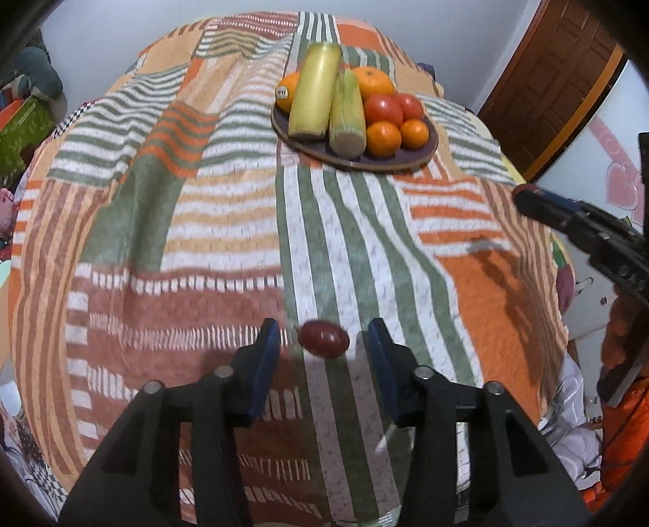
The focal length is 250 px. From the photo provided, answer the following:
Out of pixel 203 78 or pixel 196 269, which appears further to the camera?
pixel 203 78

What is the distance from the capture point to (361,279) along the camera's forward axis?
0.147 m

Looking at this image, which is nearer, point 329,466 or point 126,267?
point 329,466

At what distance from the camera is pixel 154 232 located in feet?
0.482

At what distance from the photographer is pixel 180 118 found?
204 millimetres

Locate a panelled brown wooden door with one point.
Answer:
[559, 81]

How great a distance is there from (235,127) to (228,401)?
24.2cm

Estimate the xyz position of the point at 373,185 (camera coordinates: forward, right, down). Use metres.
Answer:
(0.202, 0.041, -0.064)

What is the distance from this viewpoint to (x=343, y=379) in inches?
4.83

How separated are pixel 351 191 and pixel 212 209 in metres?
0.110

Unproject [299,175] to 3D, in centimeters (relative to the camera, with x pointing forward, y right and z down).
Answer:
(19.6, -2.1, -7.1)

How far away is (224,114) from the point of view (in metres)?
0.231

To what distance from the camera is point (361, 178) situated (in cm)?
20.6

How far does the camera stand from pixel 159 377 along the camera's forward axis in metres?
0.101

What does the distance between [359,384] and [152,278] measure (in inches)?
5.51

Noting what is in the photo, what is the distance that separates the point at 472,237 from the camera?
0.193m

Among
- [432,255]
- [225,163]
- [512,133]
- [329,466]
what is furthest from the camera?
[512,133]

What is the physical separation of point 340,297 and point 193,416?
0.104 meters
